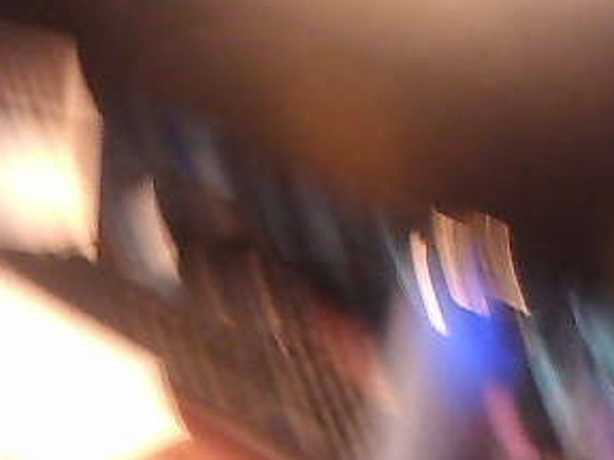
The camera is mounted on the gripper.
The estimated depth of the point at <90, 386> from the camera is 0.732 m.
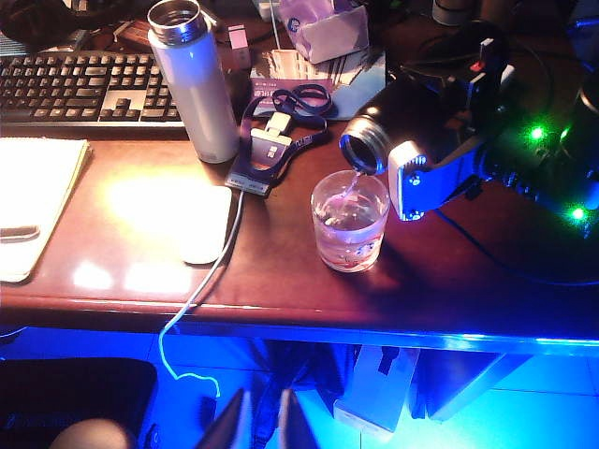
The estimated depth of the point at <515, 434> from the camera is 1.175 m.
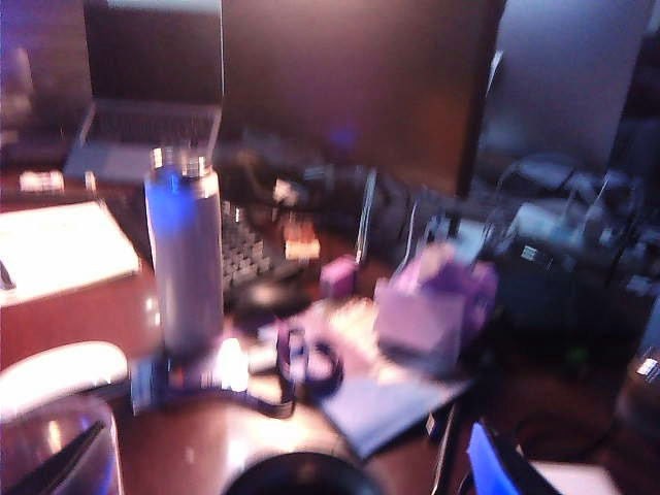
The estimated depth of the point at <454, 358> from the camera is 0.469 m.
